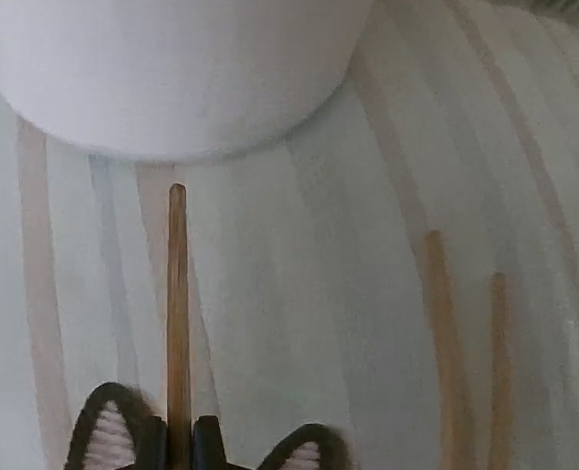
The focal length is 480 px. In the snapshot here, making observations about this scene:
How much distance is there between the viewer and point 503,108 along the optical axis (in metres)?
0.224

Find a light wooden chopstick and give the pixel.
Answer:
(178, 322)

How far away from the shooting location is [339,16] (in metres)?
0.139

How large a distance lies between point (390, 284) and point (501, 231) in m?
0.065

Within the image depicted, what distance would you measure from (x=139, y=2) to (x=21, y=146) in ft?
0.310

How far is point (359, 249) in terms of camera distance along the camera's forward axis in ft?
0.577

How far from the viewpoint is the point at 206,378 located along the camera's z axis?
0.148 metres

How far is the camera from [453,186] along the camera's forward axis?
197mm

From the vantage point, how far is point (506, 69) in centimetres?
23.7

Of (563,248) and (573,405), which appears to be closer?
(573,405)

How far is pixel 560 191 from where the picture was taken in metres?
0.216

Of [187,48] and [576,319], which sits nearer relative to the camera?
[187,48]

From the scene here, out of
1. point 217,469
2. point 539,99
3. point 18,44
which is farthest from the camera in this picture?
point 539,99

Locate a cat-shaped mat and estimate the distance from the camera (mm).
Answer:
(294, 468), 144 mm

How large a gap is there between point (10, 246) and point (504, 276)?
0.646ft

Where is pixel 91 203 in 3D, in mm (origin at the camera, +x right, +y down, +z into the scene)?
(-70, -13, 159)

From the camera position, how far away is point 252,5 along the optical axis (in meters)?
0.111

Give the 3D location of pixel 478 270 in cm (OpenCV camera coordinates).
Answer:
(7.9, 1.2, 18.6)

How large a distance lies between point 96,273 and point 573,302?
0.683ft
